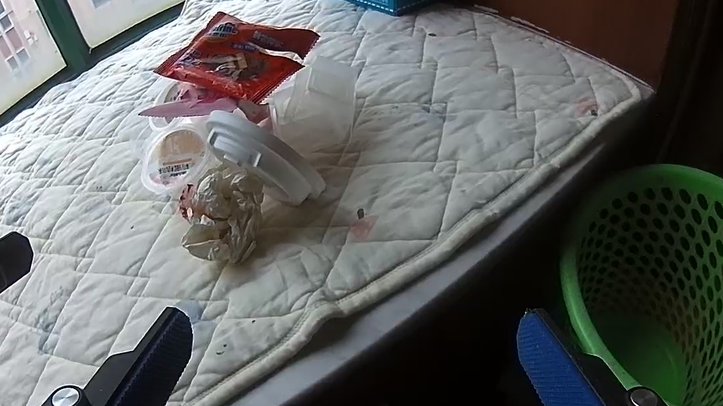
Prompt: Would the white lid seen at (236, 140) be narrow enough for fingers opened to 1 centimeter? True or false?
Response: False

Prompt: which way must the white lid travel sideways to end up centred in the photo?
Response: Right

